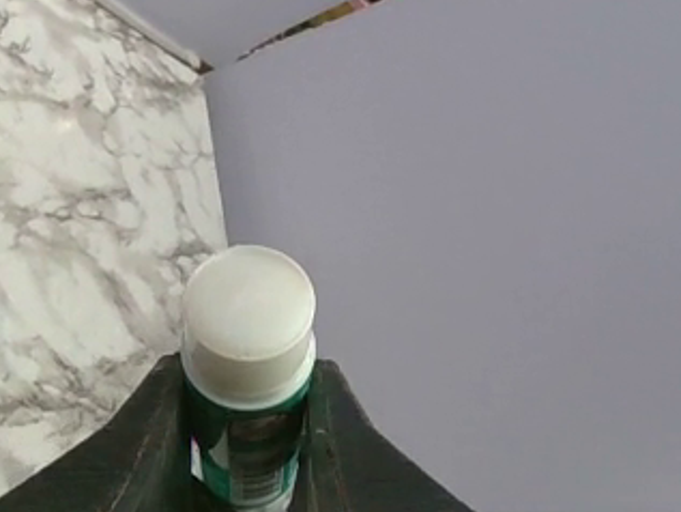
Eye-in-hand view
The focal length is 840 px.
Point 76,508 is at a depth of 0.080 metres.
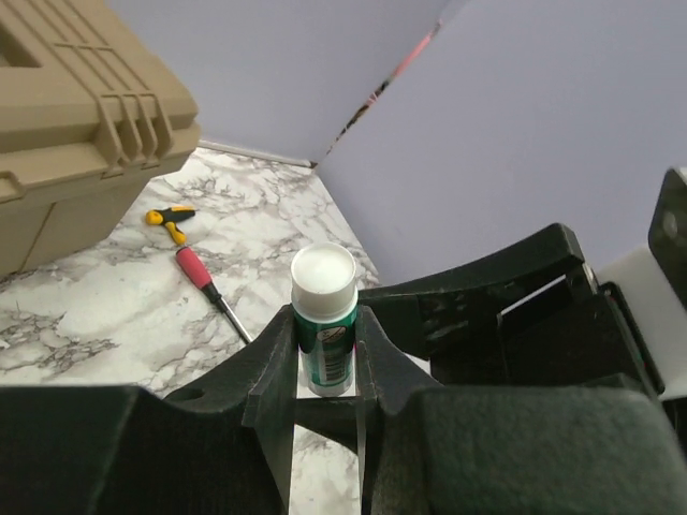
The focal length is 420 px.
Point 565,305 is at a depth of 0.180 metres.
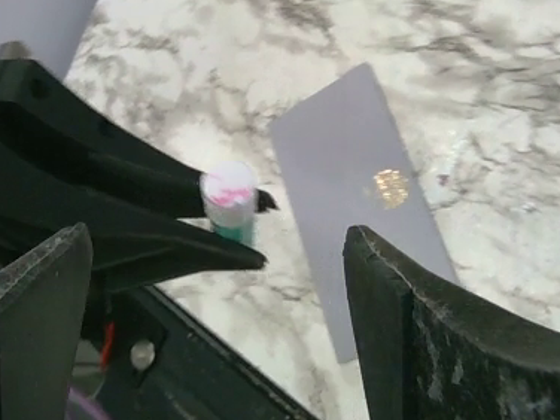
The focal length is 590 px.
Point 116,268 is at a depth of 0.258 metres.
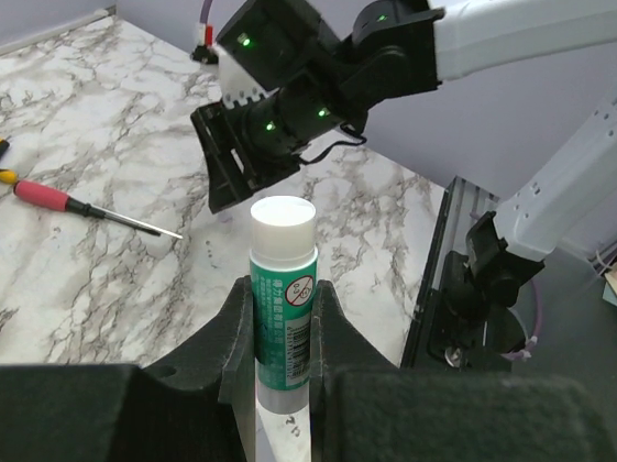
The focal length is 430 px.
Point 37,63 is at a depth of 0.656 metres.
